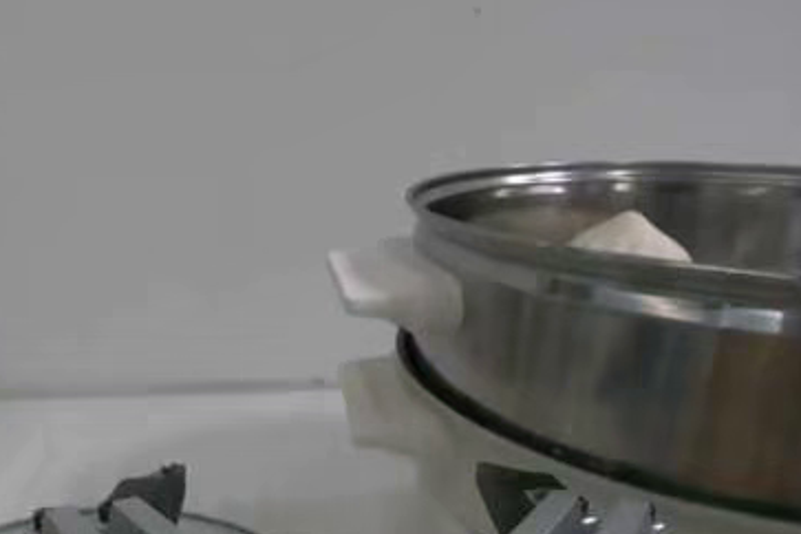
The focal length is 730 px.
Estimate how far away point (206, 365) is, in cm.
66.5
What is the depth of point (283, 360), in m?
0.668
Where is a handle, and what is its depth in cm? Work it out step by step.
Pixel: (393, 287)
Edges: (336, 285), (460, 285)
Span in the image = 460 - 336 = 124 px
Real span ~ 4.9 cm
Distance from the camera = focal length * real span / span in the image = 730 * 4.9 / 124 = 28.8 cm
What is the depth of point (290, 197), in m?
0.624
